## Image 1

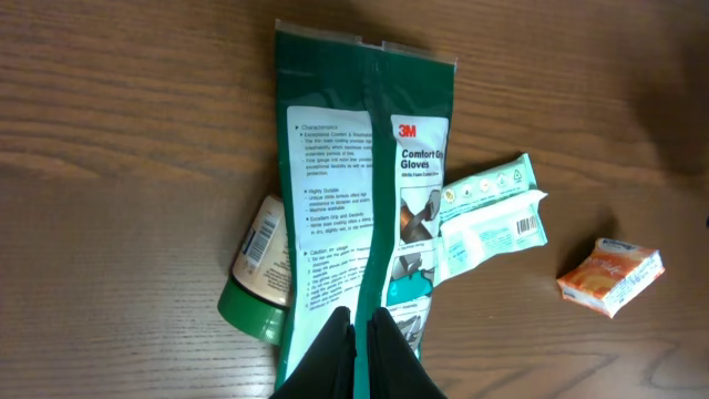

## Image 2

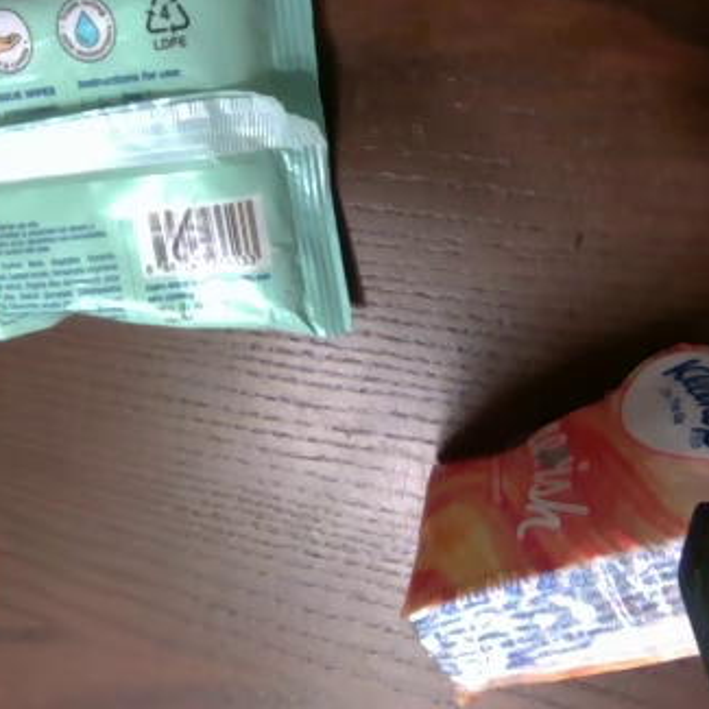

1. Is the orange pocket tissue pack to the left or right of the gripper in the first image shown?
Right
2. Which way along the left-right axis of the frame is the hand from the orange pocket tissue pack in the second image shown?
Left
